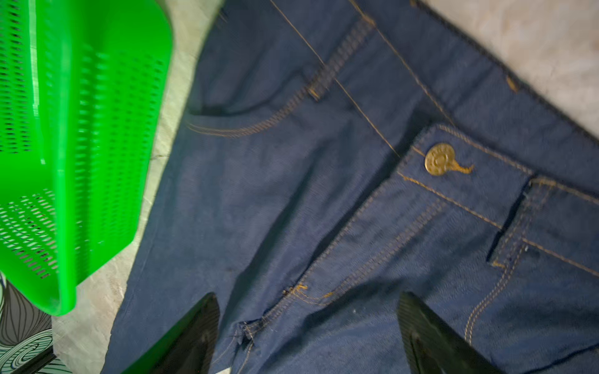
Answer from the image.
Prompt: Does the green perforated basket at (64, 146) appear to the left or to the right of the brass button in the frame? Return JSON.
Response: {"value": "left"}

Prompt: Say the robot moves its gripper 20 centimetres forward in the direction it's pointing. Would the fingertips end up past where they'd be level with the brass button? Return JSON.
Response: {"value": true}

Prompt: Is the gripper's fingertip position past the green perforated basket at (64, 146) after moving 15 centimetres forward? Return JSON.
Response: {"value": true}

